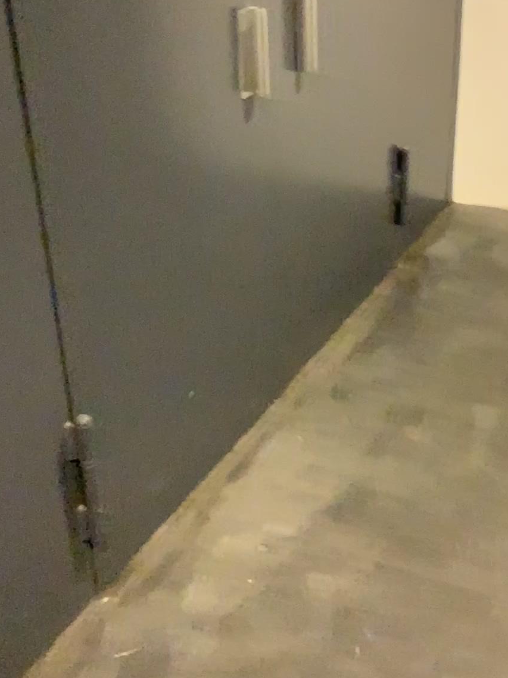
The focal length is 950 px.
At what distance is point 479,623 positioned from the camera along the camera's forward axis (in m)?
1.97

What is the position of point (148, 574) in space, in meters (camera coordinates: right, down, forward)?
(-0.23, 0.51, 2.13)

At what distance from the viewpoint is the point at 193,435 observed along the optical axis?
2.39 metres

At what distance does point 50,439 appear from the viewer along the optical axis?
6.14 feet

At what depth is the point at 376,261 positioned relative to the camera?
3.34 metres

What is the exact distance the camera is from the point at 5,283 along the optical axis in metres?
1.66

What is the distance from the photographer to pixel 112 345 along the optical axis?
1985 millimetres

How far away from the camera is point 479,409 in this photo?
262 cm

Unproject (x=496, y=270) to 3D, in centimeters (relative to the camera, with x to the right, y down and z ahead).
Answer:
(86, -24, 335)

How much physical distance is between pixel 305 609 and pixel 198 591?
23cm

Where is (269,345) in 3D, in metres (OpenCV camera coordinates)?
(0.04, 0.02, 2.69)

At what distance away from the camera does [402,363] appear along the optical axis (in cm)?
284

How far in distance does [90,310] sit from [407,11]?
1.83 m

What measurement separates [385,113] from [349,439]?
119 centimetres

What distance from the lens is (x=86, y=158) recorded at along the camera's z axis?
69.4 inches
